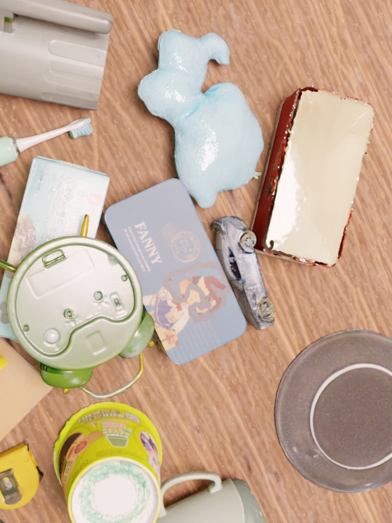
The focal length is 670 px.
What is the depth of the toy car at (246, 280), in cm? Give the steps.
Edges: (226, 216), (259, 329)
True size ~ 11.8 cm
Size in the image = sqrt((259 - 226)**2 + (329 - 216)**2) = 118 px
Distance = focal length * true size / size in the image = 670 * 11.8 / 118 = 67.0 cm
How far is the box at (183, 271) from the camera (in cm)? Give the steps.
Edges: (140, 191), (214, 350)
True size ~ 17.2 cm
Size in the image = sqrt((214 - 140)**2 + (350 - 191)**2) = 175 px
Distance = focal length * true size / size in the image = 670 * 17.2 / 175 = 65.9 cm
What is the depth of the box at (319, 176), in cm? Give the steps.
Edges: (331, 91), (290, 260)
True size ~ 17.3 cm
Size in the image = sqrt((331 - 290)**2 + (260 - 91)**2) = 174 px
Distance = focal length * true size / size in the image = 670 * 17.3 / 174 = 66.6 cm
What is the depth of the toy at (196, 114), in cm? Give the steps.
Edges: (165, 31), (240, 187)
True size ~ 17.0 cm
Size in the image = sqrt((240 - 165)**2 + (187 - 31)**2) = 173 px
Distance = focal length * true size / size in the image = 670 * 17.0 / 173 = 65.8 cm
